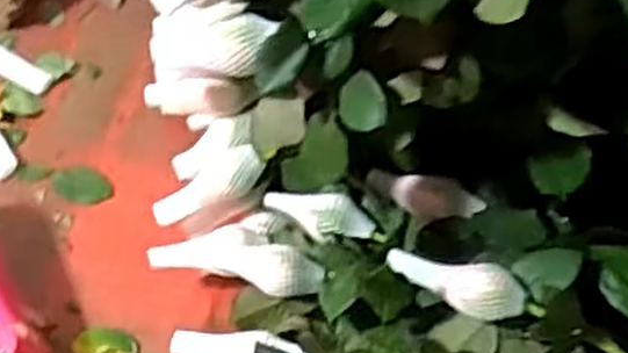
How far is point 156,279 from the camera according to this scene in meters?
0.67

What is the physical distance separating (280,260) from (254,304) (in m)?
0.04

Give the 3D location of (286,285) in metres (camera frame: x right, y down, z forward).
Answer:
(-0.019, 0.072, 0.592)

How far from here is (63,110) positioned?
74.9cm

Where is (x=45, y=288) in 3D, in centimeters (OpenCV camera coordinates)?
(-20.6, 8.6, 67.0)

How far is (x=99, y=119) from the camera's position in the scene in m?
0.75

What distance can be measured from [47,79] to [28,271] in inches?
7.05

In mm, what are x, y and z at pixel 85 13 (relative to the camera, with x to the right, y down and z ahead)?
(-204, -145, 802)

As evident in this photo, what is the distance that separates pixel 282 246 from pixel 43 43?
336 mm

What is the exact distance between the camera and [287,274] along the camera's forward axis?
1.939 ft

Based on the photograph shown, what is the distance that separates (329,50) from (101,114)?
1.056 feet

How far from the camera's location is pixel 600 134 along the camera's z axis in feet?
1.69

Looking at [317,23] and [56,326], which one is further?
[56,326]

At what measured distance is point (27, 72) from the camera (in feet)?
2.51

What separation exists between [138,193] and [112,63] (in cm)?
13.1

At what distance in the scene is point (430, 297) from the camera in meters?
0.56

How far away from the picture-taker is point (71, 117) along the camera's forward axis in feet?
2.45

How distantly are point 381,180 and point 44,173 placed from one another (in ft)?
0.92

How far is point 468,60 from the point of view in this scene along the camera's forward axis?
0.46 meters
